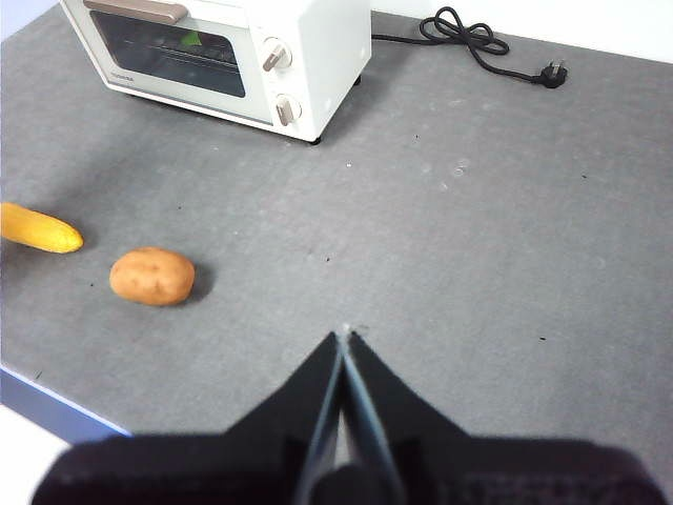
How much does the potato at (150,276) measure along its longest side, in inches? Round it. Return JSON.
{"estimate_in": 3}
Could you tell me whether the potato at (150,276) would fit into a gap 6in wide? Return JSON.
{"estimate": true}
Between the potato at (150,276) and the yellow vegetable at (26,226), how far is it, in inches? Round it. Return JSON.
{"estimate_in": 8}
